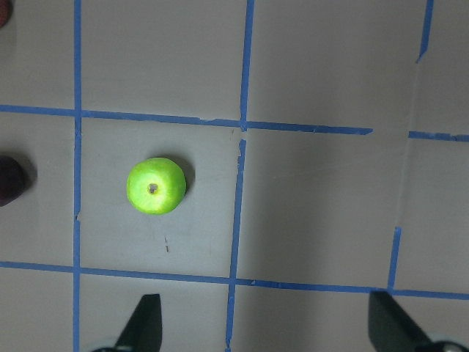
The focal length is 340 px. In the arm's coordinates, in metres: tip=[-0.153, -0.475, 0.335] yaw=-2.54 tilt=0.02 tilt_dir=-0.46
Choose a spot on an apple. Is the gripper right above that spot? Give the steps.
Apple: pixel (157, 180)
Spot straight below the gripper: (249, 194)
Gap right in the image ~ -0.117 m
Gap up in the image ~ 0.032 m
Image right, in the arm's axes = (cos(yaw), sin(yaw)) = (cos(-2.54), sin(-2.54)) = (-0.824, -0.566)
Image up, in the arm's axes = (-sin(yaw), cos(yaw)) = (0.566, -0.824)
Move = gap right * image right + gap up * image up = -0.117 * (-0.824, -0.566) + 0.032 * (0.566, -0.824) = (0.115, 0.040) m
New position = tip + move = (-0.153, -0.475) + (0.115, 0.040) = (-0.038, -0.435) m
Distance to move = sqrt(0.115**2 + 0.040**2) = 0.122 m
Lined up (within 0.02 m)? 0.122 >= 0.02, so no
